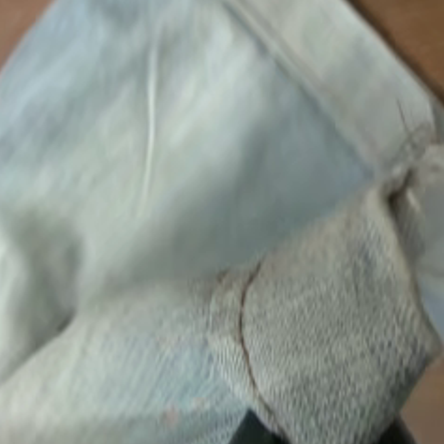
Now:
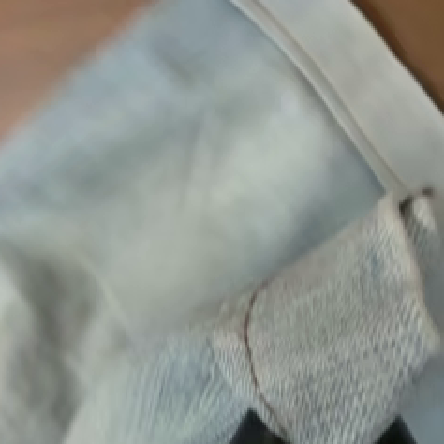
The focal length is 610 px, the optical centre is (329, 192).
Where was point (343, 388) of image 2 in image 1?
moved
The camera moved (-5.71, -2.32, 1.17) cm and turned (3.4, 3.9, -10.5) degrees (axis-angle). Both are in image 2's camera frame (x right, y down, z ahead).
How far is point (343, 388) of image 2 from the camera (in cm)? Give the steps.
Match in image 1: it moved, so can't triangulate
Depth ≈ 8.4 cm
